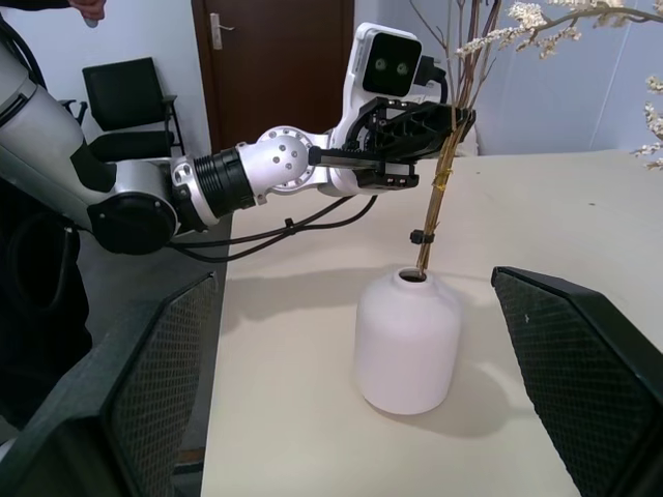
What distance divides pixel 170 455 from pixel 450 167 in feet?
0.697

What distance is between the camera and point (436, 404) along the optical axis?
292mm

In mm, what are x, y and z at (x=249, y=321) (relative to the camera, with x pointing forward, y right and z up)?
(380, -70, -70)

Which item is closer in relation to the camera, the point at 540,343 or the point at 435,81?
the point at 540,343

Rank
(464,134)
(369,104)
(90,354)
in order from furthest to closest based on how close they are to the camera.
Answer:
1. (369,104)
2. (464,134)
3. (90,354)

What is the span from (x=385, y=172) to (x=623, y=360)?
24.1cm

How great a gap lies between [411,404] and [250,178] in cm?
22.1

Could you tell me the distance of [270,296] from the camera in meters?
0.414

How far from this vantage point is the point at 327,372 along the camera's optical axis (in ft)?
1.079

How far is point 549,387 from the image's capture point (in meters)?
0.079

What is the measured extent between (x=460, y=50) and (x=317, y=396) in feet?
0.811

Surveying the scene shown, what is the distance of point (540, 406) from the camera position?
0.269 ft

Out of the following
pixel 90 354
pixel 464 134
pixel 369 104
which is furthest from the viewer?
pixel 369 104

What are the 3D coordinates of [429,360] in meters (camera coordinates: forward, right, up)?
(0.267, 0.068, -0.075)

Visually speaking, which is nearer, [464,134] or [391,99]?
[464,134]

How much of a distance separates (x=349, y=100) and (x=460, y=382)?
0.235 meters

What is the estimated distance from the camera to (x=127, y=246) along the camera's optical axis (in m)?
0.337

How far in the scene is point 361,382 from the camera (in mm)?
307

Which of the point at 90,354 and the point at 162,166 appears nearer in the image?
the point at 90,354

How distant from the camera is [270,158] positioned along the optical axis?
1.150ft

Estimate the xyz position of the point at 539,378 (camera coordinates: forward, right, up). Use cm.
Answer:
(8.2, 4.4, -2.7)

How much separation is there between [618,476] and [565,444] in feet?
0.039

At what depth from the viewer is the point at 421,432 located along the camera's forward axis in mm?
282
